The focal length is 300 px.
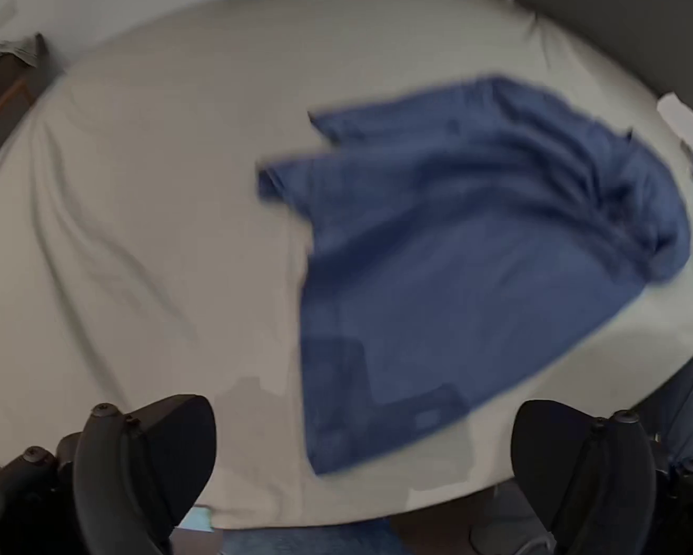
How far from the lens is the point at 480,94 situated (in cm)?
34.2

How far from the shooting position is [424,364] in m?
0.19

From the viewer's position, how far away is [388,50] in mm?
412

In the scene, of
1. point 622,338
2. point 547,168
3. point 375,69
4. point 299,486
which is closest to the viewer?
point 299,486

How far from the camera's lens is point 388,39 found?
17.36 inches

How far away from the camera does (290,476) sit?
163mm

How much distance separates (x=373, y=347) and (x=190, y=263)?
0.536 ft

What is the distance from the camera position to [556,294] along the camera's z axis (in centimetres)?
20.9

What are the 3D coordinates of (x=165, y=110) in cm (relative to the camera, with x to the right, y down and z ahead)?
(-27.8, -24.4, 35.3)

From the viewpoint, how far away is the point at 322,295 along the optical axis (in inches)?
8.47

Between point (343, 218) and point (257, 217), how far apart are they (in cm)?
7.6

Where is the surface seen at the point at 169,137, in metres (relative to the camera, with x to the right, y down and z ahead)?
(-0.232, -0.175, 0.317)

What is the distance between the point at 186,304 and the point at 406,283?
171 mm

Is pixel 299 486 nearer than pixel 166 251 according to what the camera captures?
Yes

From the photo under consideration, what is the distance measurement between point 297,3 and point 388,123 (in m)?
0.72

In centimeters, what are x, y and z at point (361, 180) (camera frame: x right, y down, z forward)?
(1.3, -8.4, 25.0)

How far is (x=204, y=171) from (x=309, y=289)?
18.4cm

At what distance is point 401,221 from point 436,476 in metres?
0.19

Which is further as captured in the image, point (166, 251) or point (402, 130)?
point (402, 130)

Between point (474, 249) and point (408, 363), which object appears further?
point (474, 249)

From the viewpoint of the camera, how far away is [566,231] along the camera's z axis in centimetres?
23.4

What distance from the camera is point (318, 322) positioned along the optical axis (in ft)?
0.68

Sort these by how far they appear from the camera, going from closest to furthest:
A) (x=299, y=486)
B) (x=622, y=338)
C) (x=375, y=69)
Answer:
(x=299, y=486) < (x=622, y=338) < (x=375, y=69)
